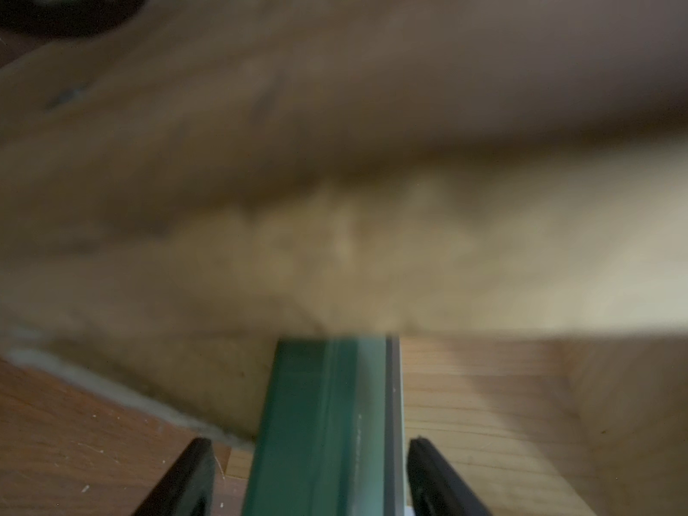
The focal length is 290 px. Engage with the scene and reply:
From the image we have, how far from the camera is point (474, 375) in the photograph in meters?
0.361

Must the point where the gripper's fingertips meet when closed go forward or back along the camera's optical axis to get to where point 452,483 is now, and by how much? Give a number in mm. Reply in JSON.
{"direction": "back", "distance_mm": 25}

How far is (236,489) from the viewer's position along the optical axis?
376mm

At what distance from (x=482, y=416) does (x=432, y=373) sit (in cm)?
6.7

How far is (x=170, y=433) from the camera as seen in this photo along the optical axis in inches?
11.19

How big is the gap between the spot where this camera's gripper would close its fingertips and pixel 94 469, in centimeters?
25.2

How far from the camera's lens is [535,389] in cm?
33.7

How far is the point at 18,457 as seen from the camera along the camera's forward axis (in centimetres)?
16.7

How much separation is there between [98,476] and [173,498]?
257mm

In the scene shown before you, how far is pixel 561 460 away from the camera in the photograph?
296mm

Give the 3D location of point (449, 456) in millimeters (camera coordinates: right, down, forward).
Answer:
(116, 207, 318)

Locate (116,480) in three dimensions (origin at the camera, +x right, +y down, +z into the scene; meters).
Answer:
(-0.199, 0.182, 0.224)

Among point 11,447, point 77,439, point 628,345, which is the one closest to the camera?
point 11,447

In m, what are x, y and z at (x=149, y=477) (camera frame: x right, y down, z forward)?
(-0.191, 0.201, 0.254)

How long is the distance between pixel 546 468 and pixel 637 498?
0.235ft

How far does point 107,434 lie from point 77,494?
40 millimetres

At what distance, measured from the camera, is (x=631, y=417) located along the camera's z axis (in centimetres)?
24.0

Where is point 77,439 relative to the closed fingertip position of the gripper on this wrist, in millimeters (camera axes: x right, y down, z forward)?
(-201, 75, 110)

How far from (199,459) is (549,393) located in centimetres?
38.5

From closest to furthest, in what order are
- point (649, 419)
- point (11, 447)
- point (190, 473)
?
1. point (190, 473)
2. point (11, 447)
3. point (649, 419)

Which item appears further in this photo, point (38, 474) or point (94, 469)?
point (94, 469)

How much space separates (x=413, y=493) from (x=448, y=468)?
10mm

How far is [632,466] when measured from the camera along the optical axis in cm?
23.9

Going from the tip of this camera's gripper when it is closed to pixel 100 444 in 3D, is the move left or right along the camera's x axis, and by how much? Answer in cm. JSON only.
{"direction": "left", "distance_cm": 19.7}

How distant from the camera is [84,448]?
0.204m

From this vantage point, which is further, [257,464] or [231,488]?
[231,488]

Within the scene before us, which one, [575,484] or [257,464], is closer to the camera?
[257,464]
